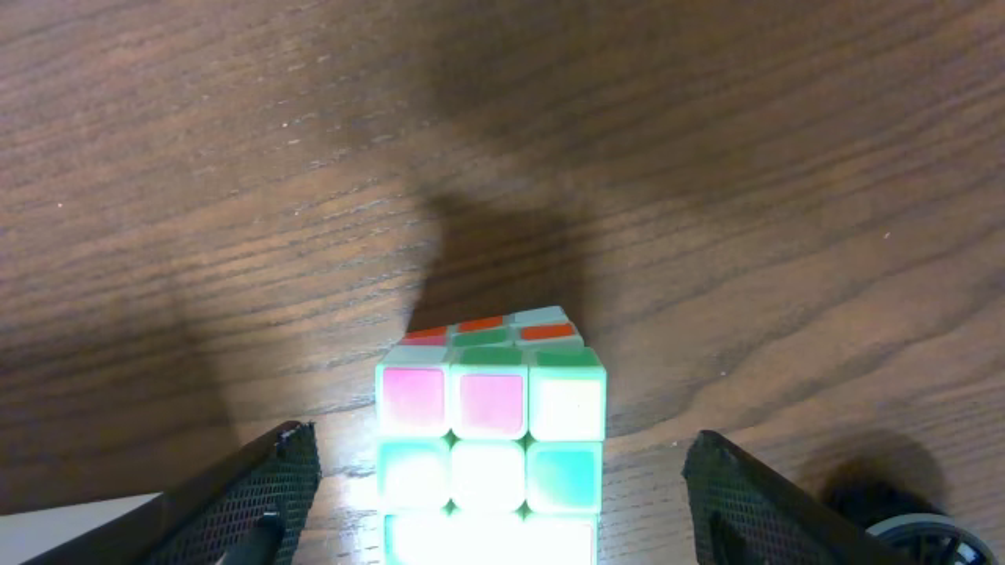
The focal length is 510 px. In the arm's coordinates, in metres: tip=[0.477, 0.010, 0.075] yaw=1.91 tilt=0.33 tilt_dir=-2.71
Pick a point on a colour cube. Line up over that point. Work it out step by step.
Colour cube: at (490, 382)
Spot straight below the gripper: (501, 413)
Error right in the picture ≈ -0.003 m
Error up in the picture ≈ 0.007 m
Picture right, in the arm's axes = (cos(yaw), sin(yaw)) = (cos(1.91), sin(1.91)) = (-0.333, 0.943)
Picture up, in the arm's axes = (-sin(yaw), cos(yaw)) = (-0.943, -0.333)
Move = error right × picture right + error up × picture up = -0.003 × (-0.333, 0.943) + 0.007 × (-0.943, -0.333) = (-0.006, -0.005) m
Target = tip + move = (0.477, 0.010) + (-0.006, -0.005) = (0.471, 0.005) m
Length of the move = √((-0.006)² + (-0.005)²) = 0.008 m
Lined up before the move (within 0.02 m)? 0.008 < 0.02, so yes
